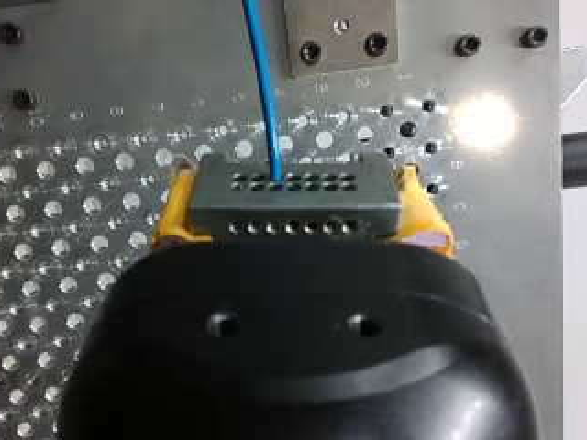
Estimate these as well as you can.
how much farther is the perforated table @ (x=26, y=255) compared to the grey connector @ (x=298, y=198)
Tell me briefly.
Answer:
168 mm.
which of point (x=241, y=329) and point (x=397, y=211) does the camera see from farther away
Tell me briefly.
Answer:
Point (x=397, y=211).
Distance from camera to point (x=131, y=164) minus distance to point (x=125, y=349): what is it? Tell me briefly.
Answer:
by 201 mm
distance camera point (x=191, y=72)
Tell me briefly.
Answer:
Looks like 264 mm.
Please tell me the depth of point (x=70, y=81) as seen from the camera. Tell me briefly.
Answer:
About 265 mm from the camera.
what is distance of point (x=468, y=83) to the camera
Tell me briefly.
Answer:
Maybe 264 mm.
distance the grey connector @ (x=298, y=198) and point (x=241, y=329)
Answer in a sentence.
Answer:
That's roughly 46 mm.
